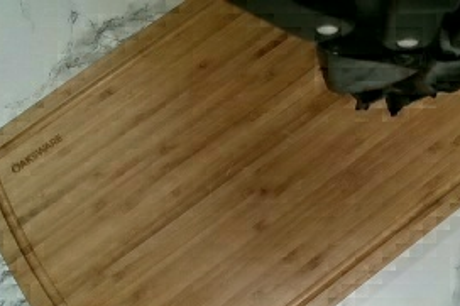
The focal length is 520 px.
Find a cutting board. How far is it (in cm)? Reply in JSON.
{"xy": [244, 220], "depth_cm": 43.1}
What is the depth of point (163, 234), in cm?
43.0
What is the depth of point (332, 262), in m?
0.42
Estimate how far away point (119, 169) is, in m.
0.44
